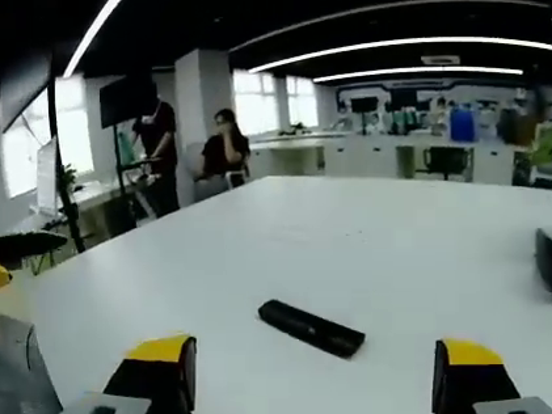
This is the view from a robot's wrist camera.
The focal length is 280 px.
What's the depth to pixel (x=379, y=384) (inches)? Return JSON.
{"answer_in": 9.0}

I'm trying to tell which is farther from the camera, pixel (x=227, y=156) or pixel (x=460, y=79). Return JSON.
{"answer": "pixel (x=460, y=79)"}

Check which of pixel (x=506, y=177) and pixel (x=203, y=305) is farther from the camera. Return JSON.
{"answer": "pixel (x=506, y=177)"}

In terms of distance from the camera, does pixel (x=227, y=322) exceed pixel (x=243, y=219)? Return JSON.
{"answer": false}

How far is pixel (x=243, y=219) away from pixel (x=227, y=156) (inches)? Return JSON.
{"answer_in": 64.2}

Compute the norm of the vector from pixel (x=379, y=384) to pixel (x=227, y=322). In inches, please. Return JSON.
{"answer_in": 8.9}

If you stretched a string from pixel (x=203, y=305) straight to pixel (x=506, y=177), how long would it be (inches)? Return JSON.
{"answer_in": 103.8}

